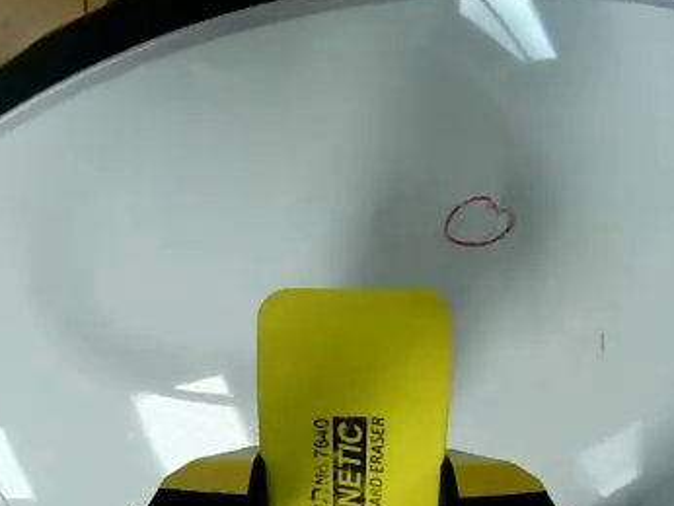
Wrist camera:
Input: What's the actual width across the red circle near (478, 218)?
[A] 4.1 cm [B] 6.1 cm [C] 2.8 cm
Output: C
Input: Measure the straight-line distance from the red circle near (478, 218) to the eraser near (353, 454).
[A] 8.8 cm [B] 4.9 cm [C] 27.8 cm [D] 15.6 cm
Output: D
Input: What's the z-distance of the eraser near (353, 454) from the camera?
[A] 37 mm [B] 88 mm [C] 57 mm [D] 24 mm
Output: B
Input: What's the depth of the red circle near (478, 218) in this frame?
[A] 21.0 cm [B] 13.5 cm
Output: A
